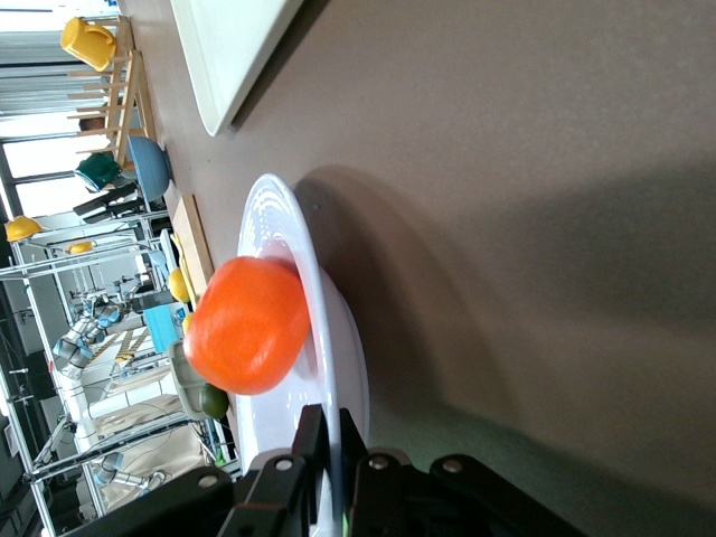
The difference in camera distance, the surface at (515,114) minus the surface at (636,20), is 2.7 centimetres.
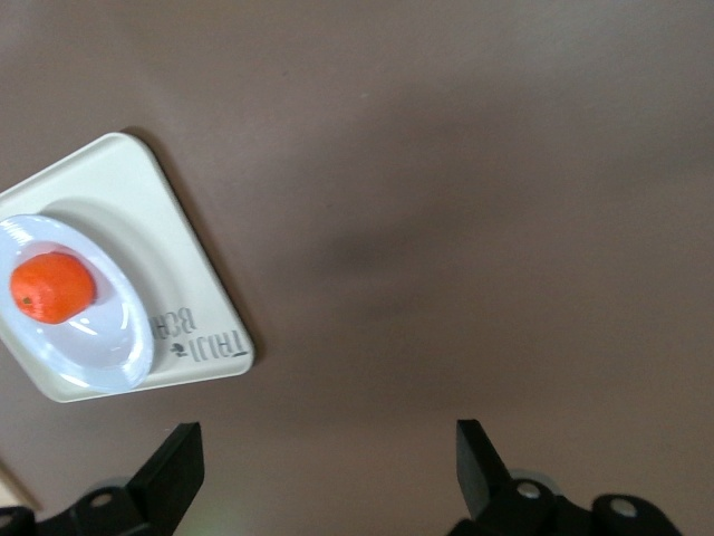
The difference in camera distance, the surface at (28,472) minus the surface at (403,409), is 32.9 centimetres.
